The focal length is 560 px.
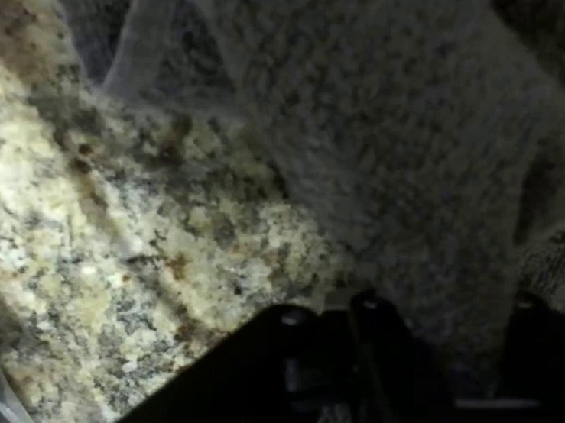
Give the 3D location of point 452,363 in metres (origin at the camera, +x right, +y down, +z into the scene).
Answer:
(0.037, 0.033, 0.119)

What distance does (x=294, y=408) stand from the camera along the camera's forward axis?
0.119 metres

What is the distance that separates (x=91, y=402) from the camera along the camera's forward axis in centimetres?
21.6

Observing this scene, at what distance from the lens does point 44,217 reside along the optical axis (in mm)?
186

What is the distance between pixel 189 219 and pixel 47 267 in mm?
50

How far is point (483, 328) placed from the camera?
11.8 cm

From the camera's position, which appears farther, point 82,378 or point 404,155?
point 82,378

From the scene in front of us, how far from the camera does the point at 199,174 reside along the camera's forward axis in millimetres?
184

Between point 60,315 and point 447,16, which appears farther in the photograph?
point 60,315

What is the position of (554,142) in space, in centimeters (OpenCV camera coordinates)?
(5.8, -1.5, 11.6)

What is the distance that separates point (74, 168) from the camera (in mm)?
180

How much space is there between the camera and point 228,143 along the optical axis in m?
0.181

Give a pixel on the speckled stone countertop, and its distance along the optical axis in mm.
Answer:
[17, 181], 181 mm

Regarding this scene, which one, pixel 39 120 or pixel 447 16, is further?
pixel 39 120

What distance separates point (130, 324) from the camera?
0.204 metres

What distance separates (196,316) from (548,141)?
13.6 centimetres

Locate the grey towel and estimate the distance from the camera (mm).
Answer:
[392,104], 107 mm

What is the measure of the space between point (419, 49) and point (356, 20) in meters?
0.013

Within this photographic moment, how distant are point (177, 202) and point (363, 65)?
0.323ft
